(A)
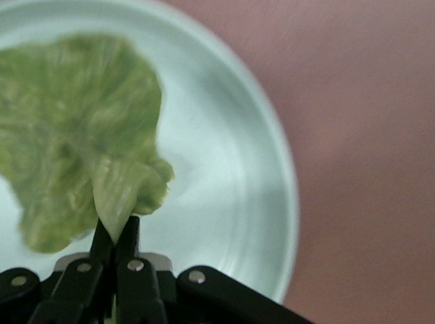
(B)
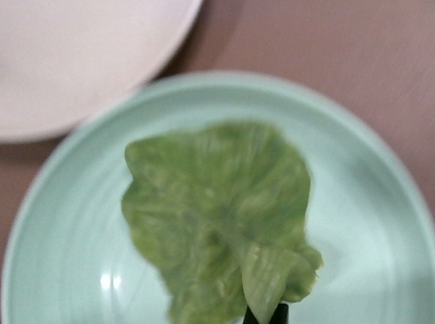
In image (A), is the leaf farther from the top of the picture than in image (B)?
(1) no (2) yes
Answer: 1
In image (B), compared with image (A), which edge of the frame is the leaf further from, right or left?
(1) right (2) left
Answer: 2
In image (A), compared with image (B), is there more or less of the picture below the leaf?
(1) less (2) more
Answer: 2
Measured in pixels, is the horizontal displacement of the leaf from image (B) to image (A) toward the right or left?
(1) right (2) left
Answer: 2
